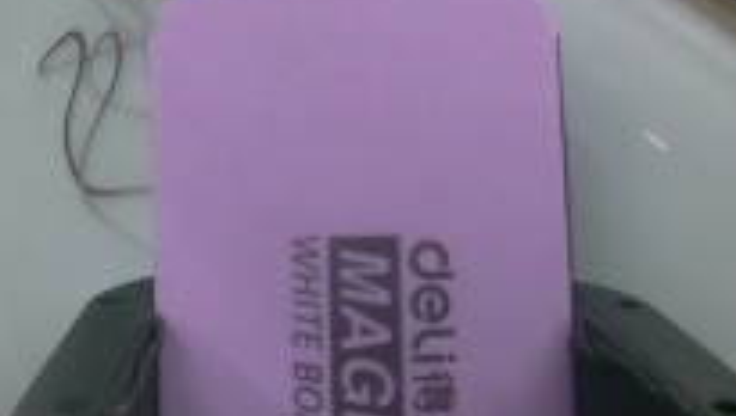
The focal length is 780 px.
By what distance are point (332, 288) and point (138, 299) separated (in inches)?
0.97

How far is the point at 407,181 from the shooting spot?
0.284 feet

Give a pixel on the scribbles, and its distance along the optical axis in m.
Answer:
(91,59), 0.184 m

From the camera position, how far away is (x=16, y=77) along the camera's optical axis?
7.91 inches

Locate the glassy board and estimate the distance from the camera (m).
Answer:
[719,163], 0.112 m

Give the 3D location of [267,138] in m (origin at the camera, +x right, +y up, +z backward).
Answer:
(-0.011, 0.008, -0.088)

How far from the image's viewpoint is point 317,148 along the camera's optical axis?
0.09 meters

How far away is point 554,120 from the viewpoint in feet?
0.29

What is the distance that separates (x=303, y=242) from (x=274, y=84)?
18mm

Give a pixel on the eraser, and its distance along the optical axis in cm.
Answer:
(364, 346), 8.4 cm

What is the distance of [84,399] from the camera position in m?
0.07

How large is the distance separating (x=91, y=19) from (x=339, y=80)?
12.0 cm

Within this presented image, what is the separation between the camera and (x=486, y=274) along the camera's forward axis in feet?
0.28

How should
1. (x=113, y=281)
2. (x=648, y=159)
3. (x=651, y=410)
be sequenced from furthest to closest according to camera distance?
(x=113, y=281) > (x=648, y=159) > (x=651, y=410)

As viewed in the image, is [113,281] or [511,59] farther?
[113,281]

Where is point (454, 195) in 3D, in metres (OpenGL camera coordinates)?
(0.009, 0.001, -0.087)

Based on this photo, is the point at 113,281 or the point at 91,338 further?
the point at 113,281

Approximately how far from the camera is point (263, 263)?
85 millimetres

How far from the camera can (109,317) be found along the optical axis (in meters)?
0.09
